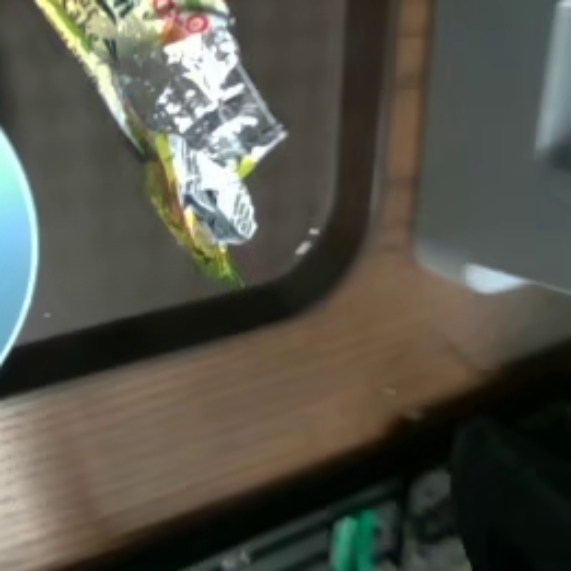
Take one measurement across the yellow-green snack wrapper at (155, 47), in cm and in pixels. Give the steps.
Real span ≈ 5.1 cm
Edge pixels: (94, 84), (226, 5)
Span in pixels = √((226 - 94)² + (84 - 5)²) = 154 px
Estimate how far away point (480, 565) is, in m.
0.088
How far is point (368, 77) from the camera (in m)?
0.276
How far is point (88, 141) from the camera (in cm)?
23.9
